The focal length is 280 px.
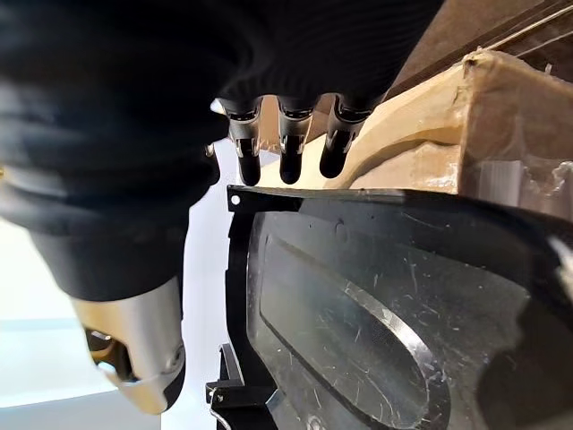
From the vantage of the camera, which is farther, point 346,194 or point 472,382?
point 346,194

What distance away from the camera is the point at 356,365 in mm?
191

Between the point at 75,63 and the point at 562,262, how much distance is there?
0.135 meters

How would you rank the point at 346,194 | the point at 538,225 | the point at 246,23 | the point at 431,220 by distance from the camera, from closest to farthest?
the point at 246,23 < the point at 538,225 < the point at 431,220 < the point at 346,194

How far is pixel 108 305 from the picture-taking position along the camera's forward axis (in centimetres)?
6.7

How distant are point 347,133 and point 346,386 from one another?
0.555 ft

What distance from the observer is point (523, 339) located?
105 millimetres

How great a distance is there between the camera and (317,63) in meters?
0.072

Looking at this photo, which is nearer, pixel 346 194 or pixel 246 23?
pixel 246 23

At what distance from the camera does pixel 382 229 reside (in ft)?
0.534

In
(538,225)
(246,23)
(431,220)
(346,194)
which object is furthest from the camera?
(346,194)

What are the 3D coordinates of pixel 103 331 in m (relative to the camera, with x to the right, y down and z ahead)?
(-0.043, 0.026, 0.071)

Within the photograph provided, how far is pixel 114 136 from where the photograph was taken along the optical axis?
47 millimetres

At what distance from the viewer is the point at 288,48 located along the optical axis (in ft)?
0.214

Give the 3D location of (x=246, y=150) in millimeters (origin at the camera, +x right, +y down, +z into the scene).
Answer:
(-15, -43, 158)

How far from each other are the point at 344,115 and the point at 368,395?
0.171 m

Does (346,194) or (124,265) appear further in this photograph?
(346,194)

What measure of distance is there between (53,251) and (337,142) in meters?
0.128

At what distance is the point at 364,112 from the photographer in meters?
0.110

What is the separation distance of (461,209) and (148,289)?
12.3 centimetres

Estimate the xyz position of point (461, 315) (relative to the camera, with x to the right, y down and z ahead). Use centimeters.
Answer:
(8.5, 3.9, 12.8)

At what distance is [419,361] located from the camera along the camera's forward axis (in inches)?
5.93
